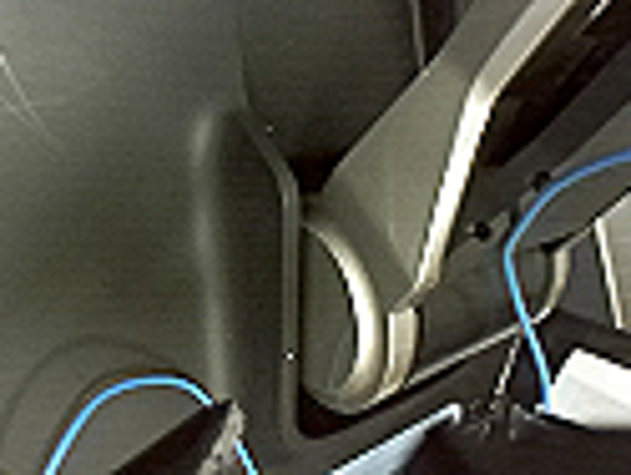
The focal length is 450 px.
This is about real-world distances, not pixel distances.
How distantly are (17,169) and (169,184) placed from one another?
7.0 cm

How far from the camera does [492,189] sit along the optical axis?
0.194 metres

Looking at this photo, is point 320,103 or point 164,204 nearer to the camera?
point 164,204

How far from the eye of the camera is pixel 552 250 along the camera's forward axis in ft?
0.980

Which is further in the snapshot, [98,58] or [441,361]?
[441,361]

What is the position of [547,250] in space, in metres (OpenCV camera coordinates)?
(0.147, 0.008, 0.297)

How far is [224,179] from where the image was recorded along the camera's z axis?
0.806 feet

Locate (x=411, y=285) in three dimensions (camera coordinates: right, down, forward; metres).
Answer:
(0.044, 0.022, 0.212)

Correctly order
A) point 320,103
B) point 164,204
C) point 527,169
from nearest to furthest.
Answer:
point 527,169 < point 164,204 < point 320,103

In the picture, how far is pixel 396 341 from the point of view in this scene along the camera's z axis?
22.3cm

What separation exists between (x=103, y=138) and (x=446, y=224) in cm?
16.6

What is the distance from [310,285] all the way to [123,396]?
4.58 inches

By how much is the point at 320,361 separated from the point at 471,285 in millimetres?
93

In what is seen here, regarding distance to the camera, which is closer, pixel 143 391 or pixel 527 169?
pixel 527 169

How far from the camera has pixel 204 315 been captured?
0.849 ft

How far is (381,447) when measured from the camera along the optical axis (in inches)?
14.57

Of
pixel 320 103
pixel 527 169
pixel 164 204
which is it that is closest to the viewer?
pixel 527 169

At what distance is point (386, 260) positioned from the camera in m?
0.219

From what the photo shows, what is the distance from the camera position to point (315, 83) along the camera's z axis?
32.6cm

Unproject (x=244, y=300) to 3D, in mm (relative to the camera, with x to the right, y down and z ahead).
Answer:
(-41, 36, 257)

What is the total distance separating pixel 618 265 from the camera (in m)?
1.533

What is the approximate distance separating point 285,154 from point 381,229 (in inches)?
4.57

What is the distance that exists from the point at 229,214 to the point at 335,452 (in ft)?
0.672
